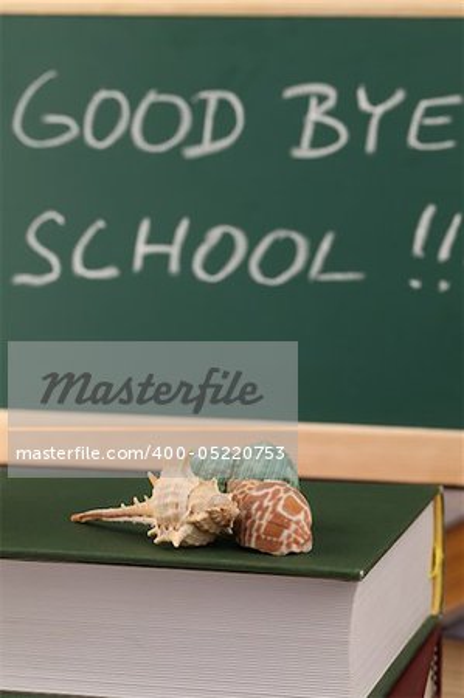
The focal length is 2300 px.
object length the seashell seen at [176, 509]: 7.8 cm
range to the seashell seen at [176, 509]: 109.3 cm
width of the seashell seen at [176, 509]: 3.8 cm
